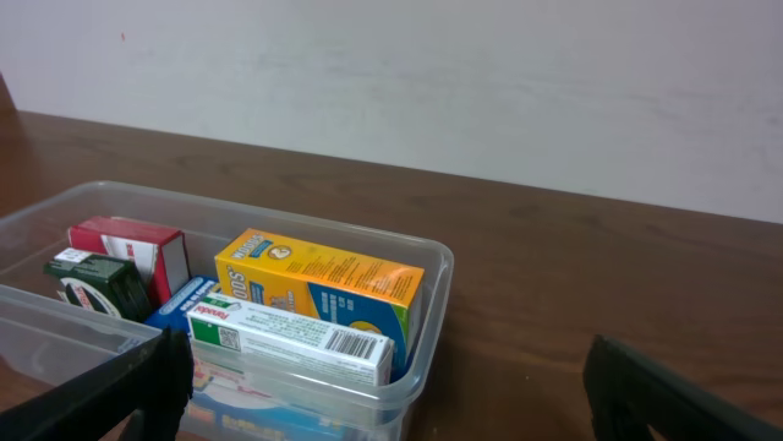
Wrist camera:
If the jaws kept going straight ahead, would they pass within 3 centimeters of the yellow box seen at (335, 286)?
A. No B. Yes
A
How big is the gap between the gripper tips and the red box seen at (148, 244)?
A. 26.5 centimeters B. 17.8 centimeters C. 58.2 centimeters D. 39.2 centimeters
A
How far is the yellow box seen at (335, 286) beyond where the jaws currently end, along the gripper axis?
A. 20.2 centimeters B. 46.9 centimeters C. 13.2 centimeters D. 30.8 centimeters
C
